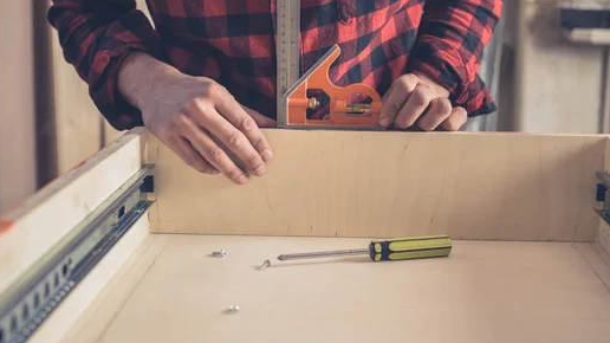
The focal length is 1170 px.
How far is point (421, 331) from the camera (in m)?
1.03
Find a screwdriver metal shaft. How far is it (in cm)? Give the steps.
Pixel: (322, 254)
Endpoints: (278, 258), (367, 251)
Size in the image = sqrt((367 - 278)**2 + (258 - 251)**2) = 89 px
Real size ~ 9.0 cm
Depth = focal length * real size / size in the image = 1170 * 9.0 / 89 = 118.3 cm
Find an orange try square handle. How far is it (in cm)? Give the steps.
Pixel: (336, 97)
Endpoints: (289, 90), (378, 110)
Size in the image = sqrt((378 - 289)**2 + (110 - 90)**2) = 91 px
Real size ~ 10.4 cm
Depth = focal length * real size / size in the image = 1170 * 10.4 / 91 = 133.7 cm
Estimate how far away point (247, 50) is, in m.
1.41
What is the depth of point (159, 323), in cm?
103.8
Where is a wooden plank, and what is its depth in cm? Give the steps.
Pixel: (394, 186)
Endpoints: (160, 193), (592, 182)
Size in the image = sqrt((592 - 160)**2 + (193 - 182)**2) = 432 px
Real size ~ 47.0 cm
Depth = focal length * real size / size in the image = 1170 * 47.0 / 432 = 127.3 cm
